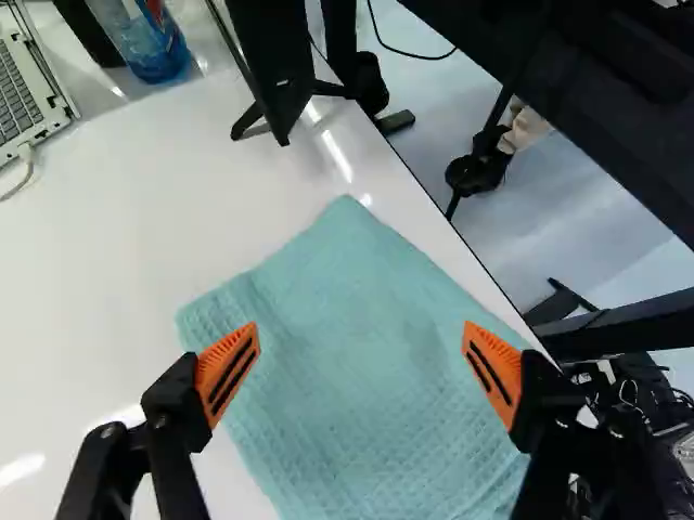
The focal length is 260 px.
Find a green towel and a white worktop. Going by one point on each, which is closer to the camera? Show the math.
Green towel: at (359, 359), depth ≈ 20.3 cm
White worktop: at (108, 248), depth ≈ 24.7 cm
Depths: 20.3 < 24.7
Closer to the camera: green towel
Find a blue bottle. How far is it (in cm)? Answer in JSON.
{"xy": [156, 49], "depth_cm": 30.6}
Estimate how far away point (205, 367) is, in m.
0.127
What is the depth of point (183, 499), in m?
0.079
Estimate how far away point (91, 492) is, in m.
0.079
